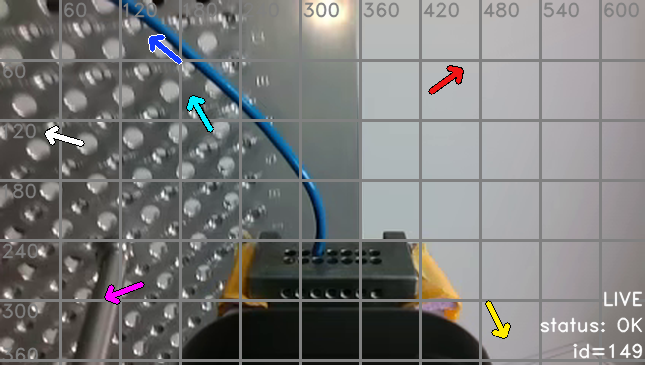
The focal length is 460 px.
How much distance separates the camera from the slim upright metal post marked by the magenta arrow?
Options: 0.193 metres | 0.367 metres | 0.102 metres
0.193 metres
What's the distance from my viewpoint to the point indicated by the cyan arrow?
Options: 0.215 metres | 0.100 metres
0.215 metres
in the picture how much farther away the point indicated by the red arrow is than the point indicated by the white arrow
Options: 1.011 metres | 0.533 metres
0.533 metres
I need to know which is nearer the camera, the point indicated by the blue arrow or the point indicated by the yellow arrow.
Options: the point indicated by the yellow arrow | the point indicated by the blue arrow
the point indicated by the blue arrow
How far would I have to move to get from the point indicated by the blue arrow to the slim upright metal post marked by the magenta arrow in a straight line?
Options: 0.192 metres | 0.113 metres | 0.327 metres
0.113 metres
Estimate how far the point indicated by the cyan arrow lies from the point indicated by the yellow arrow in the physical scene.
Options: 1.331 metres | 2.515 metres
1.331 metres
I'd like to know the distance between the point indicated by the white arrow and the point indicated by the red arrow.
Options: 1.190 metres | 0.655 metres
0.655 metres
